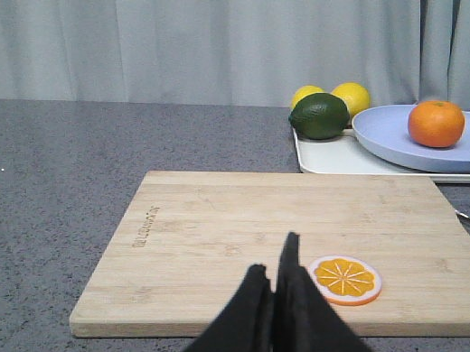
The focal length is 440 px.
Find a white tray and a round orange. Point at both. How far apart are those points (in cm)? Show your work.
White tray: pixel (340, 155), depth: about 61.7 cm
Round orange: pixel (437, 122), depth: about 59.7 cm
Difference across the image: about 13.4 cm
Depth difference = 61.7 - 59.7 = 2.0 cm
Distance = sqrt(difference across the image^2 + depth difference^2) = sqrt(13.4^2 + 2.0^2) = 13.5 cm
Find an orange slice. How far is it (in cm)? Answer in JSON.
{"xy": [344, 279], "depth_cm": 34.3}
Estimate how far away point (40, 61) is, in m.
0.762
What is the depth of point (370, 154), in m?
0.620
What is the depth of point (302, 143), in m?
0.653
